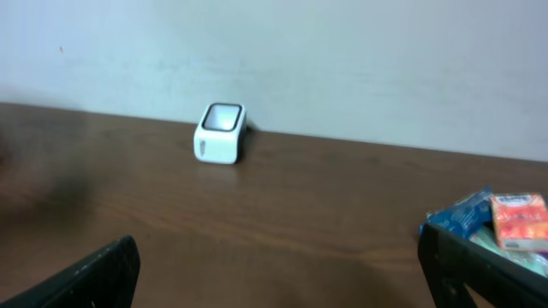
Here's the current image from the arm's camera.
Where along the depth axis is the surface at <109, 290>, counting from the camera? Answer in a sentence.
Seen from the camera, the surface at <109, 290> lies at a depth of 3.2in.
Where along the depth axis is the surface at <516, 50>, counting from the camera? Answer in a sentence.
Seen from the camera, the surface at <516, 50> lies at a depth of 19.8in.
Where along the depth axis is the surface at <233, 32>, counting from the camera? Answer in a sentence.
Seen from the camera, the surface at <233, 32> lies at a depth of 22.5in.
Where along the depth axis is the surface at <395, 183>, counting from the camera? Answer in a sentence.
Seen from the camera, the surface at <395, 183> lies at a depth of 20.2in.
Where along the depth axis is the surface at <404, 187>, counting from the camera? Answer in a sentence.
Seen from the camera, the surface at <404, 187> lies at a depth of 19.8in.
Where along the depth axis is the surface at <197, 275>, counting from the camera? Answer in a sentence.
Seen from the camera, the surface at <197, 275> lies at a depth of 13.5in.
